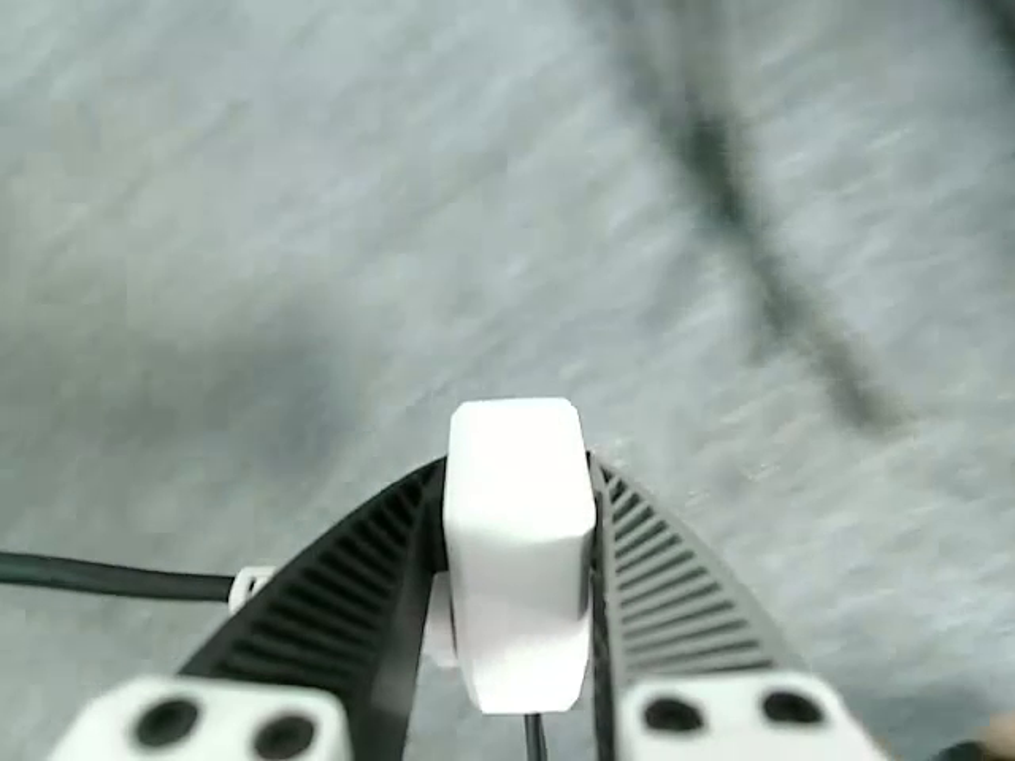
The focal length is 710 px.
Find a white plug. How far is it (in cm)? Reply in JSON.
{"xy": [511, 555], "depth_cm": 11.4}
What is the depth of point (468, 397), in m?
0.198
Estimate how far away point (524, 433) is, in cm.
12.7
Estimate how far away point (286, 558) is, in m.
0.224
